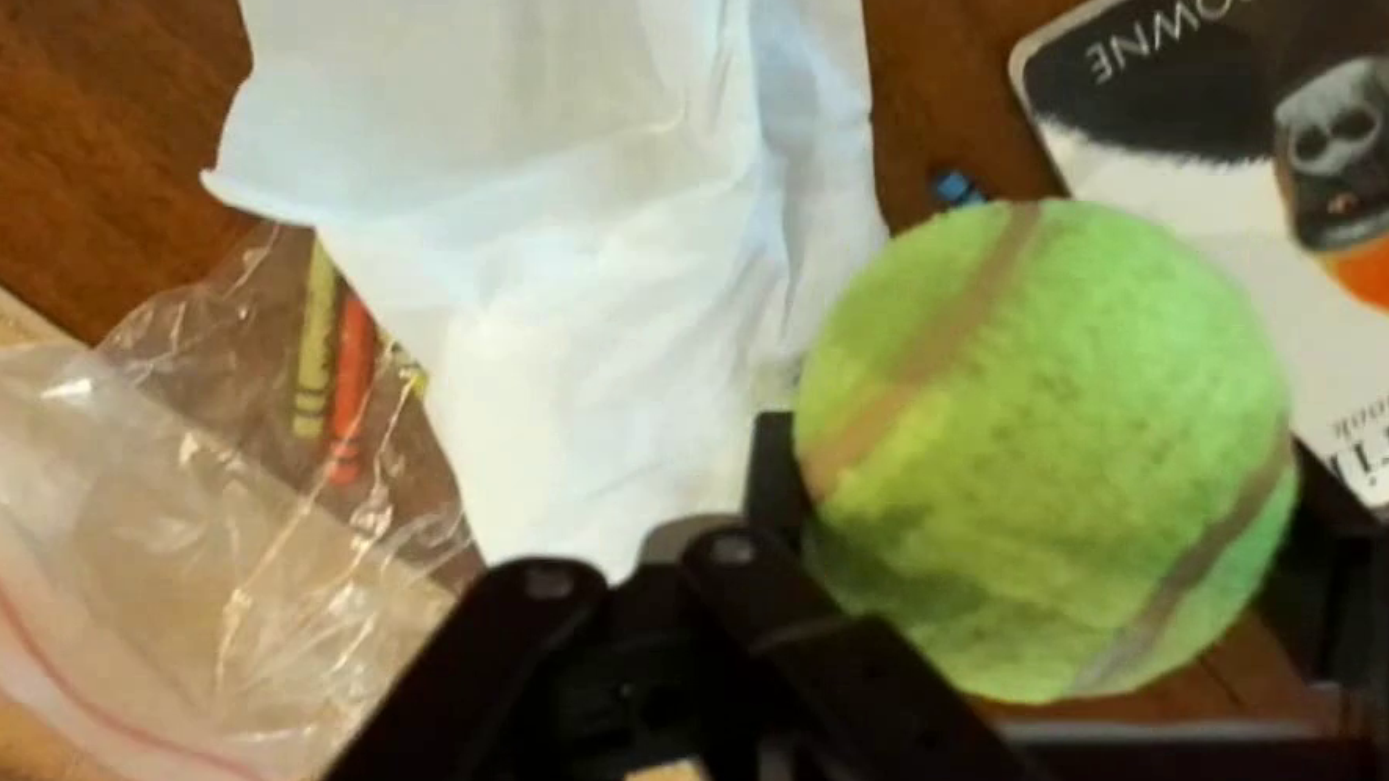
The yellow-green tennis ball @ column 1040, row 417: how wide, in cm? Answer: Just about 5.6 centimetres.
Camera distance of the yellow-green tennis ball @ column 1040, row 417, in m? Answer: Approximately 0.122 metres.
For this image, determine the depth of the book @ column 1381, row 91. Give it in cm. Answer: 30.2 centimetres from the camera.
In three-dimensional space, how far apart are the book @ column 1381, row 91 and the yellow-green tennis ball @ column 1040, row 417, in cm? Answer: ~23.1 centimetres
